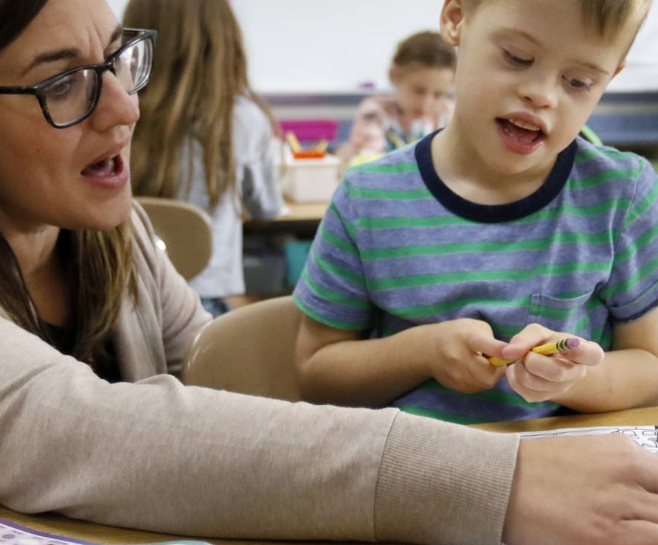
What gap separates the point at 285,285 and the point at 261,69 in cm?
176

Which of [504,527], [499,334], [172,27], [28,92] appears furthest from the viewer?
[172,27]

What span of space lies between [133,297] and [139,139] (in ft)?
4.04

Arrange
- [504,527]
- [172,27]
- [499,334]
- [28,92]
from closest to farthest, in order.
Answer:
[504,527]
[28,92]
[499,334]
[172,27]

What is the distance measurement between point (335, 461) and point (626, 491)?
21cm

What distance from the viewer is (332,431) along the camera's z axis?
717 millimetres

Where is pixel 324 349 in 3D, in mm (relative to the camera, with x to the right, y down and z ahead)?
(-6, 96, 1193)

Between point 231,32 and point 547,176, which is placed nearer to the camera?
point 547,176

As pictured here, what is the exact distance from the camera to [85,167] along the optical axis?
989mm

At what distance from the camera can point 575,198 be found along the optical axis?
3.91 feet

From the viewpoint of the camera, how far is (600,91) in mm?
1116

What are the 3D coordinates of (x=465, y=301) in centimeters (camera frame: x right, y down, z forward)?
(17, 4, 118)

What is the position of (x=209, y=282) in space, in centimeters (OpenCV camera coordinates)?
(-32, 2, 256)

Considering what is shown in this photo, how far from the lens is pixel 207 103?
2429mm

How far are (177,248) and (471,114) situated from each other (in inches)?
42.7

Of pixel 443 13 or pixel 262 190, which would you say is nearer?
pixel 443 13

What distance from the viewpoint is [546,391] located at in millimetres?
924

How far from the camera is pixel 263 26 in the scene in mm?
4626

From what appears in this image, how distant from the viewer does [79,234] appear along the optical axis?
1.15 m

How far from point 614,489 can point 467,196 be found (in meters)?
0.58

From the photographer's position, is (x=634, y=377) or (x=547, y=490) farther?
(x=634, y=377)

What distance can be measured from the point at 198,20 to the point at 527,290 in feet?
5.08

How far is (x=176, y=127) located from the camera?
2.38 m
